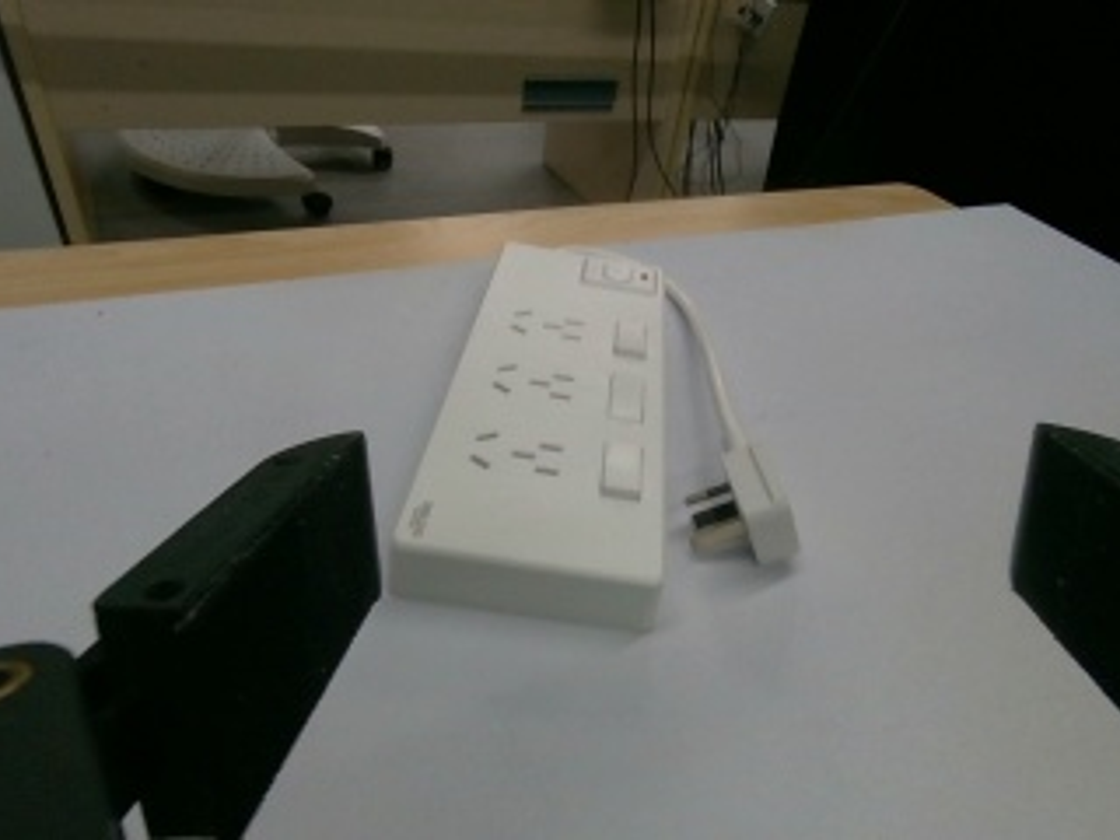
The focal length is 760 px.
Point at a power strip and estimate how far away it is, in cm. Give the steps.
Location: (551, 435)
Edge pixels: (439, 415), (663, 450)
Size in pixels = √((663 − 439)² + (450 − 415)²) = 227 px
True size ≈ 8.4 cm
Distance = focal length × true size / size in pixels = 760 × 8.4 / 227 = 28.1 cm
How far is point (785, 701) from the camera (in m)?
0.238
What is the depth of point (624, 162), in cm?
196.4
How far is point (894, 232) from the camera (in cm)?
56.6
